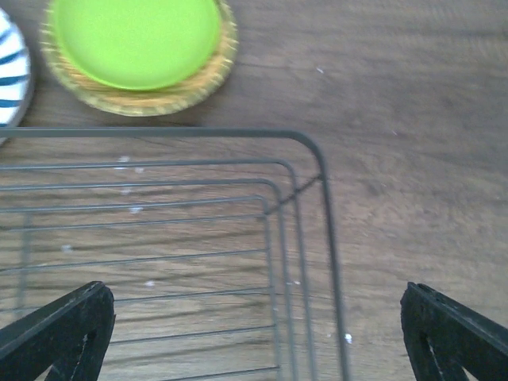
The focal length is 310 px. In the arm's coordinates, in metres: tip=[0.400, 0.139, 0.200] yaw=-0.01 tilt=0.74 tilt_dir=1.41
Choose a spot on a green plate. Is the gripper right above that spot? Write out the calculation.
Green plate: pixel (129, 44)
Where the gripper would land: (228, 291)
Gap right in the picture ≈ -0.103 m
Gap up in the picture ≈ 0.226 m
Picture right, in the arm's axes = (cos(yaw), sin(yaw)) = (cos(-0.01), sin(-0.01)) = (1.000, -0.010)
Picture up, in the arm's axes = (-sin(yaw), cos(yaw)) = (0.010, 1.000)
Move = gap right · picture right + gap up · picture up = -0.103 · (1.000, -0.010) + 0.226 · (0.010, 1.000) = (-0.101, 0.227) m
Target = tip + move = (0.400, 0.139) + (-0.101, 0.227) = (0.299, 0.366) m
Length of the move = √((-0.101)² + 0.227²) = 0.248 m
Lined up (within 0.02 m)? 0.248 ≥ 0.02, so no
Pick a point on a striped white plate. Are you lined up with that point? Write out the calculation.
Striped white plate: pixel (14, 55)
Where the gripper would land: (228, 291)
Gap right in the picture ≈ -0.203 m
Gap up in the picture ≈ 0.204 m
Picture right, in the arm's axes = (cos(yaw), sin(yaw)) = (cos(-0.01), sin(-0.01)) = (1.000, -0.010)
Picture up, in the arm's axes = (-sin(yaw), cos(yaw)) = (0.010, 1.000)
Move = gap right · picture right + gap up · picture up = -0.203 · (1.000, -0.010) + 0.204 · (0.010, 1.000) = (-0.201, 0.206) m
Target = tip + move = (0.400, 0.139) + (-0.201, 0.206) = (0.199, 0.345) m
Length of the move = √((-0.201)² + 0.206²) = 0.288 m
Lined up (within 0.02 m)? 0.288 ≥ 0.02, so no
